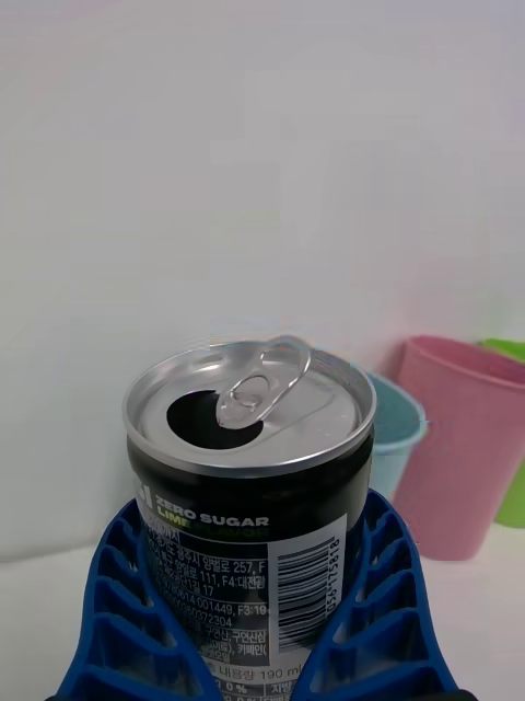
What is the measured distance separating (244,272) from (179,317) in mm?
73

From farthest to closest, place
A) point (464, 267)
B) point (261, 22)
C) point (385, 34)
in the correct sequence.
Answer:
point (464, 267), point (385, 34), point (261, 22)

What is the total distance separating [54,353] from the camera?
1.104 ft

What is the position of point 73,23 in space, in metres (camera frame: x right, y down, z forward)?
(-0.121, -0.213, 0.276)

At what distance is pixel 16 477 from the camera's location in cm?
35.4

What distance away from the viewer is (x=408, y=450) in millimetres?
249

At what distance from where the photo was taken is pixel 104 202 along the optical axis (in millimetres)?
320

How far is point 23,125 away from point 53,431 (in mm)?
228

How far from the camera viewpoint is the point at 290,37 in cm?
35.0

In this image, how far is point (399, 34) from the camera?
40.1cm

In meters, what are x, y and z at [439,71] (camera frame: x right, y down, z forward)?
(0.183, -0.288, 0.437)

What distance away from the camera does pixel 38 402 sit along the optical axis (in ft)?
1.12

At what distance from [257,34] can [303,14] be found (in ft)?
0.16

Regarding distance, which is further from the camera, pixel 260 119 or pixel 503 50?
pixel 503 50

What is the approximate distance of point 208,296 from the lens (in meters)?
0.39

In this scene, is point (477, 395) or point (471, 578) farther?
point (471, 578)

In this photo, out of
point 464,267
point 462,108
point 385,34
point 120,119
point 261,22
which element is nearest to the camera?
point 120,119

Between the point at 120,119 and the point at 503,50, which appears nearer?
the point at 120,119

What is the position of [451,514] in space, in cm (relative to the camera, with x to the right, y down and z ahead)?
(21.0, 17.8, 47.1)

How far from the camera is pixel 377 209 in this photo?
0.45m

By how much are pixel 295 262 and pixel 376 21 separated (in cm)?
22.5

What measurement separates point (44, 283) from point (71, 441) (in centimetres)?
13.8

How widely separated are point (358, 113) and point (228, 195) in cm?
15.7
